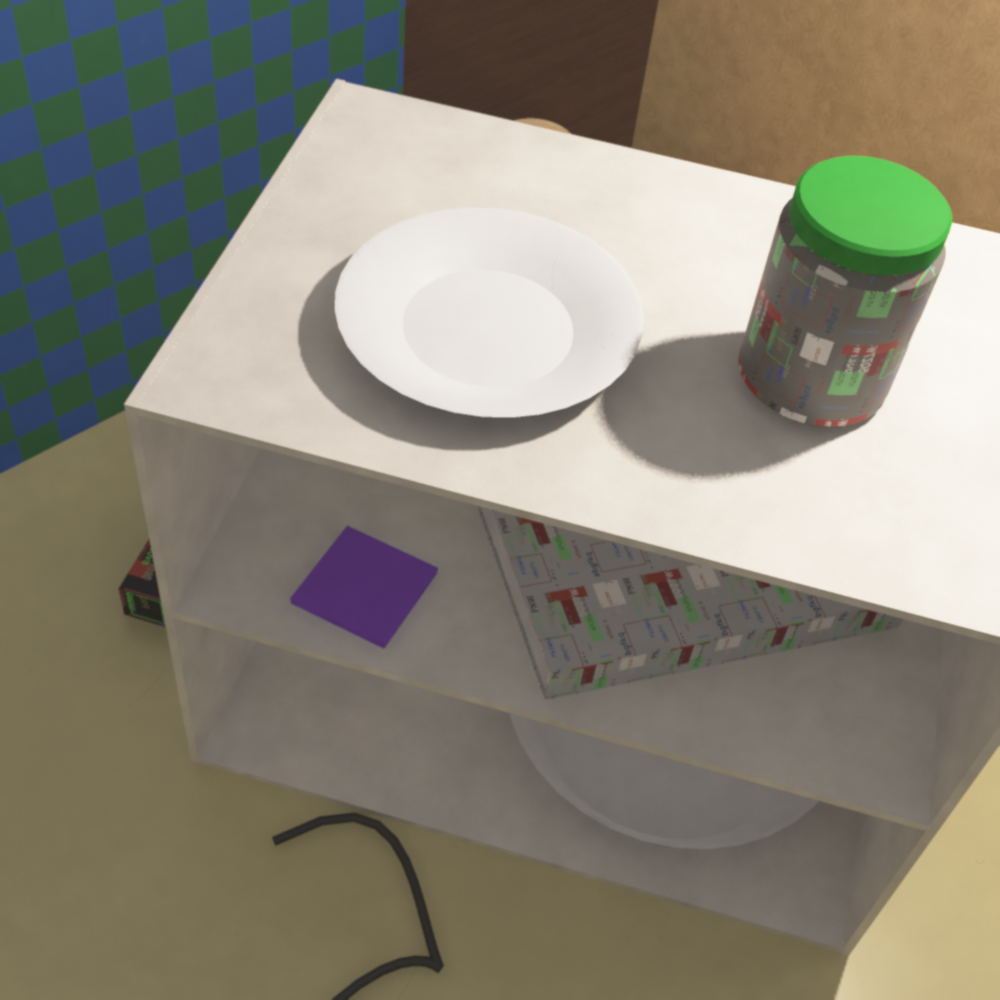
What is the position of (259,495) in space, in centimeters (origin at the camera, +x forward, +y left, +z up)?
(85.6, 15.2, 0.3)

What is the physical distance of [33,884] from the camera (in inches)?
34.09

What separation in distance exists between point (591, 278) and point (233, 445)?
246 millimetres

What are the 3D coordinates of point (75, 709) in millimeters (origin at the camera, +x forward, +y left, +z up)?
(949, 297, -146)

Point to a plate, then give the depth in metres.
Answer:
(489, 312), 0.721 metres

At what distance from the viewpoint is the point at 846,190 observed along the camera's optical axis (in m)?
0.630

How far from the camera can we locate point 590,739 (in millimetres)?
956

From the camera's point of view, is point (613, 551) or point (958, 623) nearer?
point (958, 623)

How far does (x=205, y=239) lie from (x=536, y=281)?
870 millimetres

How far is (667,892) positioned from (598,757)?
0.104 metres

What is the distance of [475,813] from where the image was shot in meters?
0.916

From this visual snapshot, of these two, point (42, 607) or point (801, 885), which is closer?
point (801, 885)

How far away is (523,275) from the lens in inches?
29.20

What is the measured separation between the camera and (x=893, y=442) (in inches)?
27.12

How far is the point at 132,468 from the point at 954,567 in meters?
0.685

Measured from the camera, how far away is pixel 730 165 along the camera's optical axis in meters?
1.346

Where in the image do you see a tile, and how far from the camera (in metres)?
(364, 586), 0.810 metres

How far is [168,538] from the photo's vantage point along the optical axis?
75.6 centimetres

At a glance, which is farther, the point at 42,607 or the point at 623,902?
the point at 42,607
